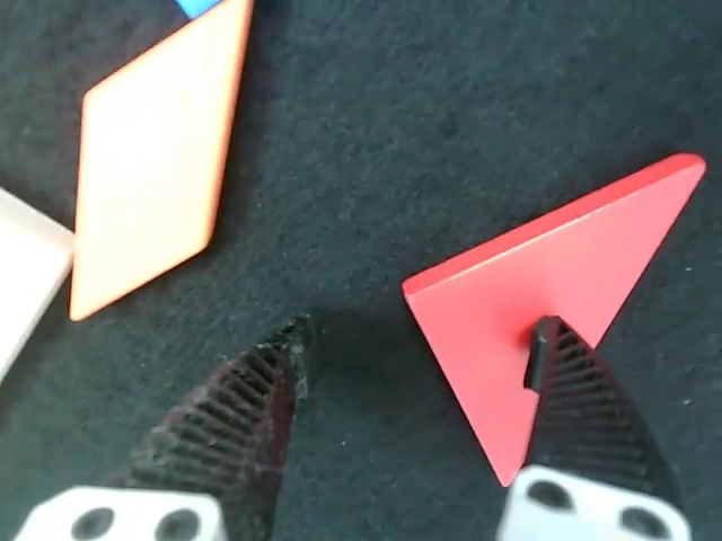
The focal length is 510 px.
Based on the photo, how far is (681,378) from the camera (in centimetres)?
13.3

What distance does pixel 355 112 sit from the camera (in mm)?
103

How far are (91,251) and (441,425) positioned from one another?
3.73 inches

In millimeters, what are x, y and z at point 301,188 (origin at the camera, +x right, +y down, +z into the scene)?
(-11, -16, 109)

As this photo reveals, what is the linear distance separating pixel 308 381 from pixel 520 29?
8.7 cm

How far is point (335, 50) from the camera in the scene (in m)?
0.098

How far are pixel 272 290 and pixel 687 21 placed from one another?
0.330 feet

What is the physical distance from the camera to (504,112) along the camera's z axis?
10.4cm

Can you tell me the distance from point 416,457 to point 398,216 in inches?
2.76

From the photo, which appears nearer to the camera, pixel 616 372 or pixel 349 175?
pixel 349 175

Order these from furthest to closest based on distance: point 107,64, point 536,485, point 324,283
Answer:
point 324,283, point 107,64, point 536,485

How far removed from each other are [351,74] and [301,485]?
109 mm

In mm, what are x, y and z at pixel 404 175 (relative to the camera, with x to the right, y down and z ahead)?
(11, -19, 108)

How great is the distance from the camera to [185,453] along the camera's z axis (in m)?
0.085

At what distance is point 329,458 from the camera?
0.140 m

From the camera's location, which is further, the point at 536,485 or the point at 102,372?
the point at 102,372

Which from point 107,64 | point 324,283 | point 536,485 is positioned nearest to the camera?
point 536,485

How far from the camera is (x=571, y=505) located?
0.073 m

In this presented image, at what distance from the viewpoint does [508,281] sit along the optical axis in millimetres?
115

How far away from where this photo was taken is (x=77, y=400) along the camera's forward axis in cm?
12.8

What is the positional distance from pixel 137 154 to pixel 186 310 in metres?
0.038

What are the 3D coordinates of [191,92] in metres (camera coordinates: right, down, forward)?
(-0.030, -0.031, 0.094)

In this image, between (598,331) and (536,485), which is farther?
(598,331)
